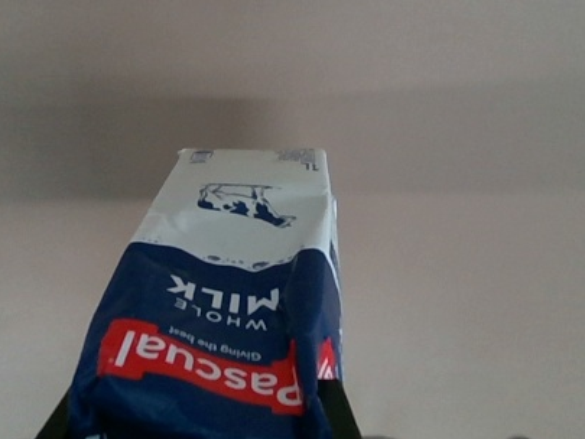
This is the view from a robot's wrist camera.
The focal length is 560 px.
closer to viewer the surface at (x=175, y=394) vs the surface at (x=412, y=214):
the surface at (x=175, y=394)
the milk at (x=218, y=342) observed depth:
6 in
range to the surface at (x=224, y=236):
8 in
d(the surface at (x=514, y=83), the surface at (x=412, y=214)):
5 in
the surface at (x=15, y=41) camera range:
14 in
